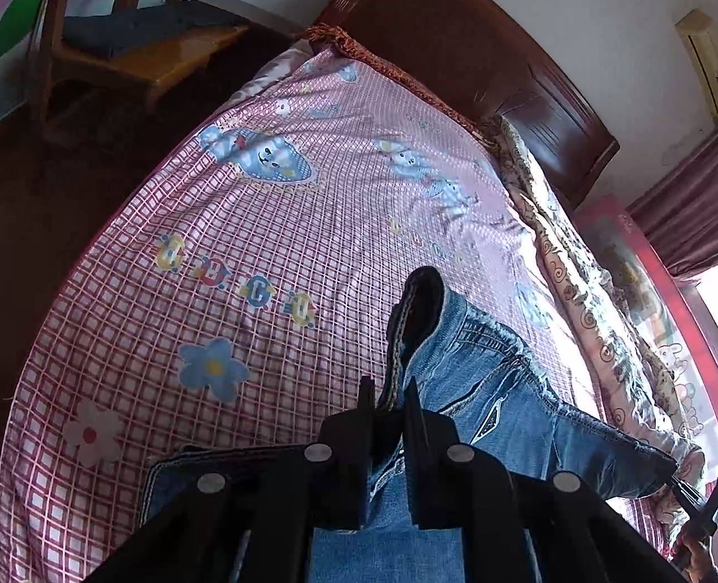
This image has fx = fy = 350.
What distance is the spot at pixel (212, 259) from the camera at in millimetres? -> about 290 mm
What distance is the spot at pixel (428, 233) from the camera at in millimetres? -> about 577 mm
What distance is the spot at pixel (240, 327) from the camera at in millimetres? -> about 269 mm
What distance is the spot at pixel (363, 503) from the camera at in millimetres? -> about 64 mm
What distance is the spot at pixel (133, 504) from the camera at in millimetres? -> about 149 mm
